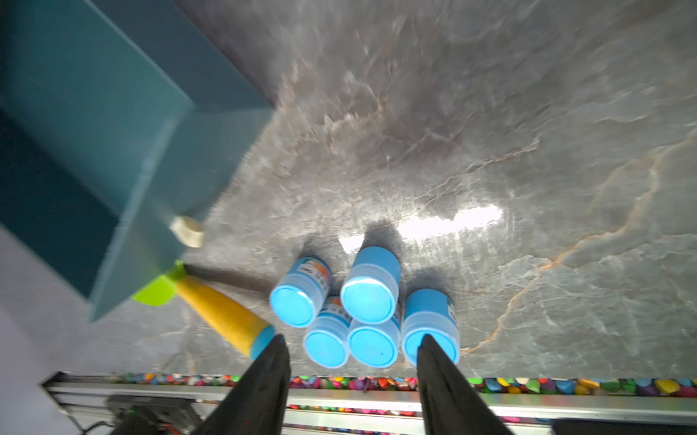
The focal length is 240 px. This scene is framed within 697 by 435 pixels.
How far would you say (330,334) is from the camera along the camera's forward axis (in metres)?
0.163

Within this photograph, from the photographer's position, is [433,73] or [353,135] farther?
[353,135]

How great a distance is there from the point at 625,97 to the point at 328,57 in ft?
0.457

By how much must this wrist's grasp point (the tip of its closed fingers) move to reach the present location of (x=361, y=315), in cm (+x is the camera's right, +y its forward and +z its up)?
(0.7, 5.3, -0.8)

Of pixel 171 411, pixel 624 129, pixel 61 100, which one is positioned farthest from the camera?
pixel 171 411

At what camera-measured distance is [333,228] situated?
0.564ft

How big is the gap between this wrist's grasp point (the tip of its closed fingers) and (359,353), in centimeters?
7.4

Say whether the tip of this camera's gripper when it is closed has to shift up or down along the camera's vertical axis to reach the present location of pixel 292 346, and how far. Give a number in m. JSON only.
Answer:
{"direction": "down", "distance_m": 0.067}

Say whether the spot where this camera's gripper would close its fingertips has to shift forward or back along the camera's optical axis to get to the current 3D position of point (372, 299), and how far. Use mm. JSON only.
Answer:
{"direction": "forward", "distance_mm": 47}

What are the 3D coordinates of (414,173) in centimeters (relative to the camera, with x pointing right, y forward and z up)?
(3.8, 14.3, 2.1)

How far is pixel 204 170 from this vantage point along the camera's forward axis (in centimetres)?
13.8

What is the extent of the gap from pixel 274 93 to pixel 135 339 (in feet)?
1.147

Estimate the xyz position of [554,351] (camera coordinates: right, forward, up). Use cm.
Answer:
(13.3, 15.8, -8.4)

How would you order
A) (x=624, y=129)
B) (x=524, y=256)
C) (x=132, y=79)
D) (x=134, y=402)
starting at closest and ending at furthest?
(x=624, y=129), (x=524, y=256), (x=132, y=79), (x=134, y=402)

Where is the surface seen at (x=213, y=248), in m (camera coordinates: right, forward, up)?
(-0.117, 0.211, -0.029)

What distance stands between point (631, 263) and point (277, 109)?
0.213 metres

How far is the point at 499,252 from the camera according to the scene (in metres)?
0.146

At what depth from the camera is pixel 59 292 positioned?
1.048 feet

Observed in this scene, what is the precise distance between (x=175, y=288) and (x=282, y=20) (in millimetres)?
221

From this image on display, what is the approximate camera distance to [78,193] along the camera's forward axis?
8.25 inches

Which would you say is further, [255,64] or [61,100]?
[61,100]

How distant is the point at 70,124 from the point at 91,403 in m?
0.494

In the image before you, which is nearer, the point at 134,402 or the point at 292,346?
the point at 292,346

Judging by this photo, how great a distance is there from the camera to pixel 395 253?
16.5cm

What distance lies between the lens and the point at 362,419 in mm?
240

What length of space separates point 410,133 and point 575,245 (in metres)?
0.107

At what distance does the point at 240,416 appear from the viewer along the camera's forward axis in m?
0.061
